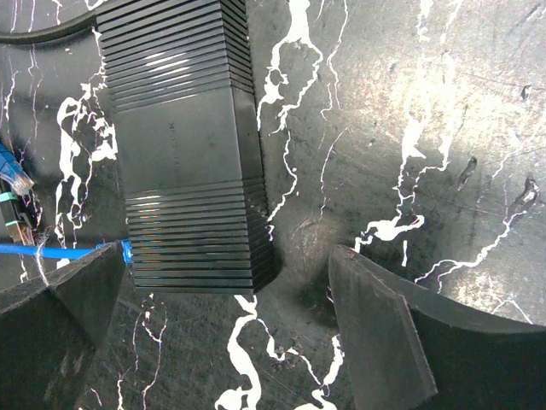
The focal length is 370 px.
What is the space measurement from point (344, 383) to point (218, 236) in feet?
0.31

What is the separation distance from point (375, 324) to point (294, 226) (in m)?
0.08

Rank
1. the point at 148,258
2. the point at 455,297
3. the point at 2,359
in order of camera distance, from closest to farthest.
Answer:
the point at 2,359, the point at 455,297, the point at 148,258

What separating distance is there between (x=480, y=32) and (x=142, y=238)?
6.57 inches

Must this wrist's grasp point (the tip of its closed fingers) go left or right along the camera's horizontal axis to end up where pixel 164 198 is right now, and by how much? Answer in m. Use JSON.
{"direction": "left", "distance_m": 0.031}

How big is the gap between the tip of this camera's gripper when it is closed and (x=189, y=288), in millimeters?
38

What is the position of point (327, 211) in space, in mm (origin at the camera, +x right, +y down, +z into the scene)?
(24, 3, 172)

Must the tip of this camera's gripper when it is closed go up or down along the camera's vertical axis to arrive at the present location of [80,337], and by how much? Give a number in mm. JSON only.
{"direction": "down", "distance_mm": 20}

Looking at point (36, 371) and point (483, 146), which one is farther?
point (483, 146)

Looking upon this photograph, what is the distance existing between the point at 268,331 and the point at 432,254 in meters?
0.09

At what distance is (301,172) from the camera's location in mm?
174

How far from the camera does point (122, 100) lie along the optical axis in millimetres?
172

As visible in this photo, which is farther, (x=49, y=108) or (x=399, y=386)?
(x=49, y=108)

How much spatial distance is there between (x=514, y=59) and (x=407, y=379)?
12.3 centimetres

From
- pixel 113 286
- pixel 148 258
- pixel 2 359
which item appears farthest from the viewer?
pixel 148 258

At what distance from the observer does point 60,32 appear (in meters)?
0.21

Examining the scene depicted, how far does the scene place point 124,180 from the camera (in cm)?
17.8

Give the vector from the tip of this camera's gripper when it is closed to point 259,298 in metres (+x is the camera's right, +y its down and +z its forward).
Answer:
(0.013, 0.029, 0.041)

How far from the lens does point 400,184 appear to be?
6.29 inches

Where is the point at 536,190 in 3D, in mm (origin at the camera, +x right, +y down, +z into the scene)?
(97, -5, 144)

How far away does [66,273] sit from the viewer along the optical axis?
0.336 feet

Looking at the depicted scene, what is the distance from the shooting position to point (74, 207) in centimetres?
22.8

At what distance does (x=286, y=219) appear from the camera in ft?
0.59

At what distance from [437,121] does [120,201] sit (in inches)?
6.68

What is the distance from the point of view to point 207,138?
0.16 m

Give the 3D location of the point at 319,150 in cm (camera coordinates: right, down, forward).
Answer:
(2.1, -2.4, 17.0)

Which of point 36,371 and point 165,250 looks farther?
point 165,250
